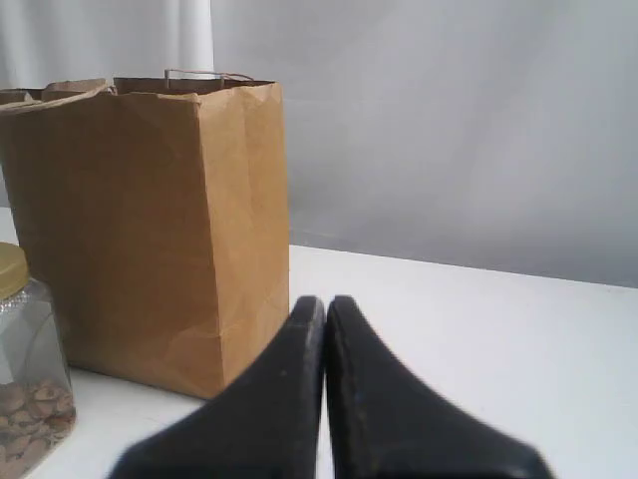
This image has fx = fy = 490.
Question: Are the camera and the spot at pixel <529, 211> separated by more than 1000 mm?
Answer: No

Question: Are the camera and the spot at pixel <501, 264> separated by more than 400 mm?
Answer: Yes

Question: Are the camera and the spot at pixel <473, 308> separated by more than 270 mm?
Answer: Yes

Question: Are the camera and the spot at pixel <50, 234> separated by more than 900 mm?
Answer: No

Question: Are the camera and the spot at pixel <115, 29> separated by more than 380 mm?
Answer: Yes

